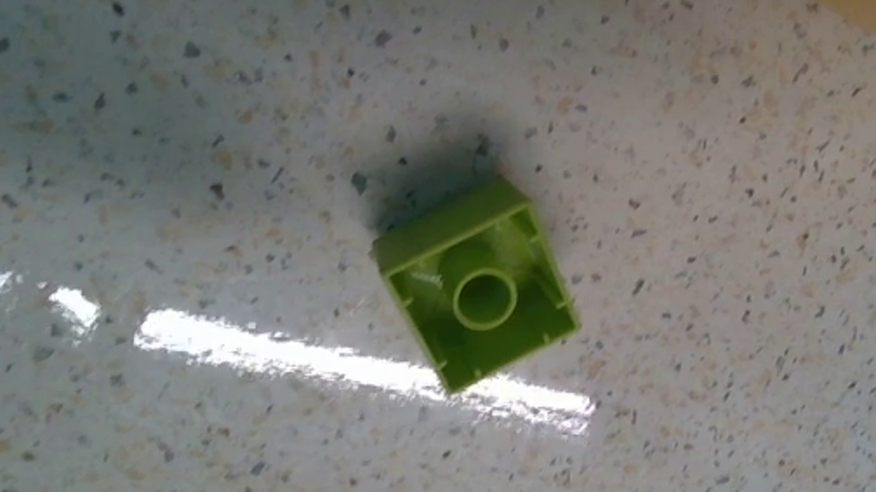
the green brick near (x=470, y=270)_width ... 31 mm
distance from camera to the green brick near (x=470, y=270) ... 132 mm
